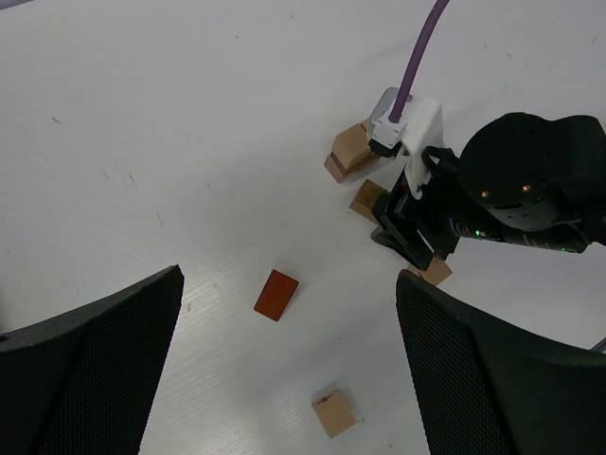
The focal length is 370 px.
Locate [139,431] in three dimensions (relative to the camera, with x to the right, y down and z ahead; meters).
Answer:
(-0.049, 0.061, 0.111)

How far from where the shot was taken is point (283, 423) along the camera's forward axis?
373 mm

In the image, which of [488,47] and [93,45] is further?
[488,47]

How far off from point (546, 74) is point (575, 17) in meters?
0.122

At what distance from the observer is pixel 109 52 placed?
443 millimetres

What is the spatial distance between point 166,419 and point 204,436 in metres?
0.041

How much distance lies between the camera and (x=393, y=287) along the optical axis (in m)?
0.421

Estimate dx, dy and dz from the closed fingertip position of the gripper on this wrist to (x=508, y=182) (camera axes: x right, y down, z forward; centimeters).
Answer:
(12.2, -4.4, 5.7)

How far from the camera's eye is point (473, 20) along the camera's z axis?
20.86 inches

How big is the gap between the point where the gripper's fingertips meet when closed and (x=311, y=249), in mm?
270

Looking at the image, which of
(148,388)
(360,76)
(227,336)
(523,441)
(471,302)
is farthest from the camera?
(360,76)

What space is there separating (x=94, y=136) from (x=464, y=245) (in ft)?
1.477

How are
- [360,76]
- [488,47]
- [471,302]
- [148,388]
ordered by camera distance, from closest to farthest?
[148,388]
[471,302]
[360,76]
[488,47]

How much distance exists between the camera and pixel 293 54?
47.6 centimetres

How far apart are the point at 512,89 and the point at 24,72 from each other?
2.035 ft

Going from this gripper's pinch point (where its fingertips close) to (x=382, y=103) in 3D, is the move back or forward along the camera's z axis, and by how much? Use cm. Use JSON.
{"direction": "forward", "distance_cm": 13.1}

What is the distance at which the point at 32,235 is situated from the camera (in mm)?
383

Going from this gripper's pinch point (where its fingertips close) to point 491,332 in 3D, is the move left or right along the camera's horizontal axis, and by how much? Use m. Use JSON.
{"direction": "right", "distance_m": 0.049}

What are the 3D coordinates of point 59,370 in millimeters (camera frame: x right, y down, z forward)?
(-49, 28, 74)

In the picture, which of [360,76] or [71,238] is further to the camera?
[360,76]

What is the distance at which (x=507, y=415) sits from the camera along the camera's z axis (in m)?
0.066

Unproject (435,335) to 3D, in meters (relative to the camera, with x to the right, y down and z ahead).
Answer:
(0.037, 0.029, 0.103)

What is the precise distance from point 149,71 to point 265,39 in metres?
0.152

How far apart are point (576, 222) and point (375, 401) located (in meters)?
0.264

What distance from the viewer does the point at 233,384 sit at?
375 mm

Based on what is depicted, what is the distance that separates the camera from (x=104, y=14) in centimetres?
45.4

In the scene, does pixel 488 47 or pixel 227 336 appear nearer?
pixel 227 336
